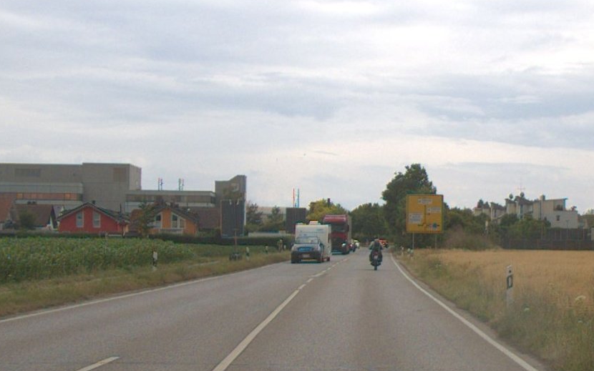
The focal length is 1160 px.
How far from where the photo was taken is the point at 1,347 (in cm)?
1640

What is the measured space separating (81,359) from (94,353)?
0.62 m

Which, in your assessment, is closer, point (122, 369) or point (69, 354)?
point (122, 369)

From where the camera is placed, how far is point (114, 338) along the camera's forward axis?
58.4ft

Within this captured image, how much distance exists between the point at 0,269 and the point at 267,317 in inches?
907

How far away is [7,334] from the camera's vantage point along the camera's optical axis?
18.6 meters

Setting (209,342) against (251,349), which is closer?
(251,349)

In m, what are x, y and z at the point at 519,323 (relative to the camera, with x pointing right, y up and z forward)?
(3.66, -2.17, 18.74)

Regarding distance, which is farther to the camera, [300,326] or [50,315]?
[50,315]

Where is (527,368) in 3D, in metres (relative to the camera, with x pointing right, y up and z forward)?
(2.86, -2.17, 14.10)

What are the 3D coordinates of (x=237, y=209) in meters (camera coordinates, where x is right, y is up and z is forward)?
(-3.34, -1.30, 65.28)

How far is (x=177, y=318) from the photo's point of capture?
72.4 ft

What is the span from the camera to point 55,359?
48.4ft

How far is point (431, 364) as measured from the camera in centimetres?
1441

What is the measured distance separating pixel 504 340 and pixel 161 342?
217 inches

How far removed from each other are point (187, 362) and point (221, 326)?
5.89 meters

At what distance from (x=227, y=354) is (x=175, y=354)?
27.4 inches

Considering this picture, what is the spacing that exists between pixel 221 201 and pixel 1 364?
5111 centimetres

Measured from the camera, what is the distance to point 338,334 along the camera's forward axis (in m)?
18.7

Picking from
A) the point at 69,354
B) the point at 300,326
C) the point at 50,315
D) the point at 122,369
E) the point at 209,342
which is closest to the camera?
the point at 122,369

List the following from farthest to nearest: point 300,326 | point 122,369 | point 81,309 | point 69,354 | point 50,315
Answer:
point 81,309
point 50,315
point 300,326
point 69,354
point 122,369

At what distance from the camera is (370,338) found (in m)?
18.0

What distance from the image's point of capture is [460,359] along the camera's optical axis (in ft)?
49.3
